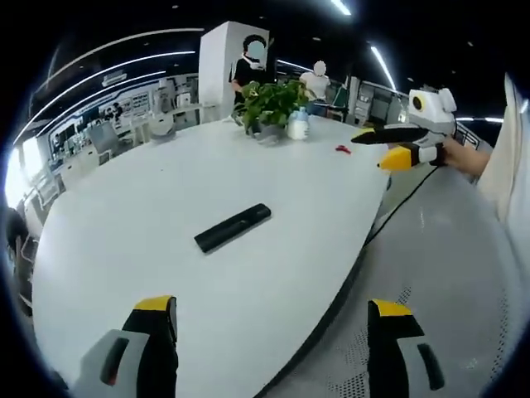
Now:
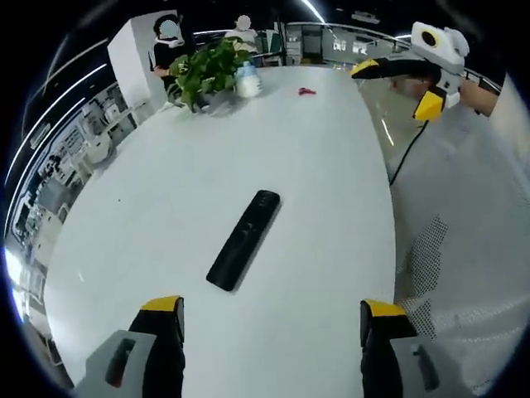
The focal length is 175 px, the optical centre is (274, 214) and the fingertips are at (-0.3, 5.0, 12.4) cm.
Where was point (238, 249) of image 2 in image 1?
[225, 229]
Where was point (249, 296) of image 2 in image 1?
[218, 261]
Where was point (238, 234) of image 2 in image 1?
[230, 221]
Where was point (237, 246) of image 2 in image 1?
[225, 228]
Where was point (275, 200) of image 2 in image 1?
[267, 213]
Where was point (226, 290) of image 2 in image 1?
[203, 251]
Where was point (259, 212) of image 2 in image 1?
[253, 216]
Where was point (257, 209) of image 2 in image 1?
[253, 214]
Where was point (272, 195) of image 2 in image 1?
[267, 209]
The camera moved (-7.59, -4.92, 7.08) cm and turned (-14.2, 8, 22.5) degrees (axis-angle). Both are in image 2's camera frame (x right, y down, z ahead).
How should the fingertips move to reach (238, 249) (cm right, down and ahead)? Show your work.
In image 1: (225, 229)
Lens distortion: small
Corrected for the turn = (225, 229) rotated by (14.2, -8, -22.5) degrees = (200, 210)
Disparity in y = 210 − 249 = -39 px
Pixels from centre = 210 − 214 = -4 px
Depth = (focal length × move down − pixels from centre × move ahead) ÷ disparity = (175 × (-4.92) − (-4) × 7.08) ÷ (-39) = (-861 − (-28.32)) ÷ (-39) = -832.68 ÷ (-39) = 21.4 cm
Right of the camera ≈ -4.5 cm
Down from the camera ≈ 4.4 cm
From the fingertips = (right, down, depth) − fingertips = (-4.5, 4.4, 21.4) − (-0.3, 5.0, 12.4) = (-4.2, -0.6, 9.0) cm
Would the fingertips close on that exact spot? no
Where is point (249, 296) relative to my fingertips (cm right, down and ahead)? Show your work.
In image 1: (218, 261)
Lens distortion: small
Corrected for the turn = (218, 261) rotated by (14.2, -8, -22.5) degrees = (208, 241)
Disparity in y = 241 − 296 = -55 px
Pixels from centre = 241 − 214 = 27 px
Depth = (focal length × move down − pixels from centre × move ahead) ÷ disparity = (175 × (-4.92) − 27 × 7.08) ÷ (-55) = (-861 − 191.16) ÷ (-55) = -1052.16 ÷ (-55) = 19.1 cm
Right of the camera ≈ -3.0 cm
Down from the camera ≈ 9.8 cm
From the fingertips = (right, down, depth) − fingertips = (-3.0, 9.8, 19.1) − (-0.3, 5.0, 12.4) = (-2.7, 4.8, 6.7) cm
Would the fingertips close on that exact spot? no
